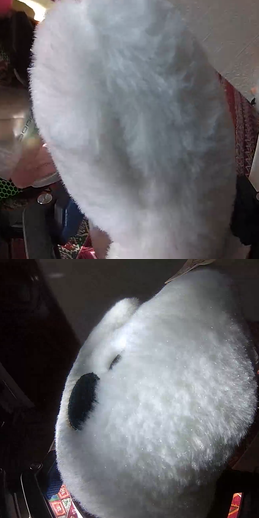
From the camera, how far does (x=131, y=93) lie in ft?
0.210

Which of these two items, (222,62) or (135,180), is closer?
(135,180)

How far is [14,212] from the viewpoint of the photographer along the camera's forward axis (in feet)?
0.250

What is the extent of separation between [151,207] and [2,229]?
0.062 meters

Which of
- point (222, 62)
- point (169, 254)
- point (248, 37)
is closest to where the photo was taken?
point (169, 254)

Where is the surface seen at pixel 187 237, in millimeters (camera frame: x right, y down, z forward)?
(18, 36, 60)

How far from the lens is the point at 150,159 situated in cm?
6.4

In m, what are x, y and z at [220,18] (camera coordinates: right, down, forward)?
(0.275, -0.335, 0.523)

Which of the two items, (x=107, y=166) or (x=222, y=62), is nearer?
(x=107, y=166)

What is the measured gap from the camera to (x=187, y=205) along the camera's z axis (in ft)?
0.205

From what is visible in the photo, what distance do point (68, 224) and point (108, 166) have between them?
3.7 cm

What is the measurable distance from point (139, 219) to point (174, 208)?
0.012 meters

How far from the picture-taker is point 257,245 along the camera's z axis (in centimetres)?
5.1

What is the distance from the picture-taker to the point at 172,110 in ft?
0.208

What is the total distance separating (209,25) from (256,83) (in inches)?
10.24

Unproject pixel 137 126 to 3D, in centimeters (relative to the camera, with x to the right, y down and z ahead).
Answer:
(0.2, -0.1, 6.5)

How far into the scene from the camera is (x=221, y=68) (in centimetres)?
62.6

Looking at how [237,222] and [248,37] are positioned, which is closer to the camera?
[237,222]

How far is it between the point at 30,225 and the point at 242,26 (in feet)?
2.230

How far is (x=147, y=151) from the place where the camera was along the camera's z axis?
0.064 metres

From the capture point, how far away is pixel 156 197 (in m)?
0.063

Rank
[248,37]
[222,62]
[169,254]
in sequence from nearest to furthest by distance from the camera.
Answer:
[169,254] < [248,37] < [222,62]
